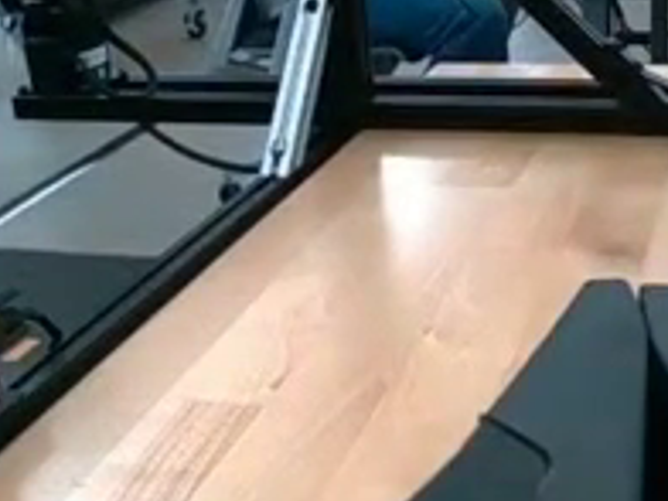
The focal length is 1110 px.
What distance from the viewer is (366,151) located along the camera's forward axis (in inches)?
31.14

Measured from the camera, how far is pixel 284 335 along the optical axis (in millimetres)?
534

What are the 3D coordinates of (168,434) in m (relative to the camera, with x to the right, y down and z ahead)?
(-0.063, 0.072, 0.465)

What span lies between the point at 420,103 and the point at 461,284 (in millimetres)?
315

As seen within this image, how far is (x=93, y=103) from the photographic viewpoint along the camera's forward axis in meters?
1.06

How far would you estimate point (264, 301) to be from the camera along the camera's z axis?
1.890 ft

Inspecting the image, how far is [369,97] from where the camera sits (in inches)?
34.37

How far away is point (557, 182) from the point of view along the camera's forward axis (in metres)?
0.69

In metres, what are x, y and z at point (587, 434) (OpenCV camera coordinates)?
(0.017, 0.012, 0.073)

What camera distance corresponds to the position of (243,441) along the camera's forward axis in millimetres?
454

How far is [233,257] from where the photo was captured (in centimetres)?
63.6

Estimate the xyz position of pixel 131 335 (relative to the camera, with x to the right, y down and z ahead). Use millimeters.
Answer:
(-95, 40, 569)

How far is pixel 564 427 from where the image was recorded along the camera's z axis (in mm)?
74
